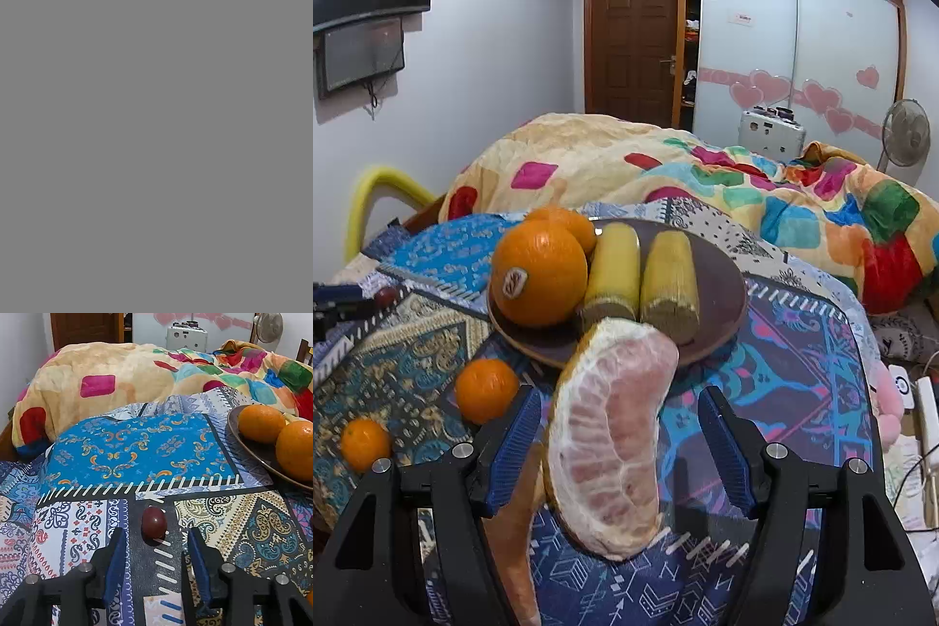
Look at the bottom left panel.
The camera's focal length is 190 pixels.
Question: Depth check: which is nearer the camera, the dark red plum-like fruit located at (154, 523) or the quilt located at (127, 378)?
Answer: The dark red plum-like fruit

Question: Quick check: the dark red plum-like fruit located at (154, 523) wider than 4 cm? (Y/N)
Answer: N

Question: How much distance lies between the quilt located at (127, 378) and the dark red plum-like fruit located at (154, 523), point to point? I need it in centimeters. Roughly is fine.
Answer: 43 cm

